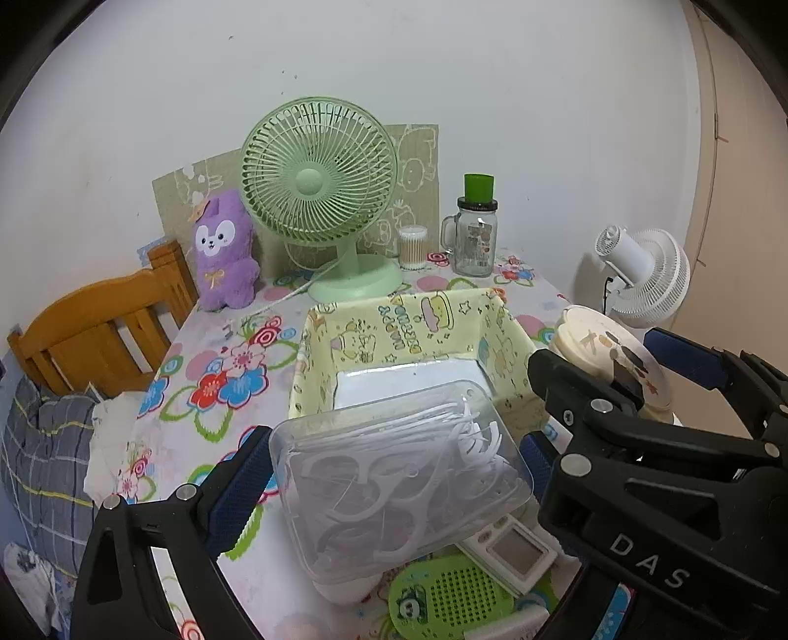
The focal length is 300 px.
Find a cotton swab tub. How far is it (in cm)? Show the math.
Location: (412, 246)
Edge pixels: (412, 225), (412, 270)
Size in the image = 270 - 225 = 45 px
True size ≈ 8.8 cm
Depth = focal length * true size / size in the image = 300 * 8.8 / 45 = 58.7 cm
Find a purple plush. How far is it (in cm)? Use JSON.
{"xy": [222, 256], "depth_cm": 46.2}
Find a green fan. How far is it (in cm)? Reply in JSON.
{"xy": [320, 187], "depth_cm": 33.2}
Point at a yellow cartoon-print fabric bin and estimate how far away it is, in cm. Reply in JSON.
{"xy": [409, 340], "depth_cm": 33.8}
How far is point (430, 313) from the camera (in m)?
0.323
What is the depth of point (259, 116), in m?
0.404
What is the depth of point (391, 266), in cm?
55.3
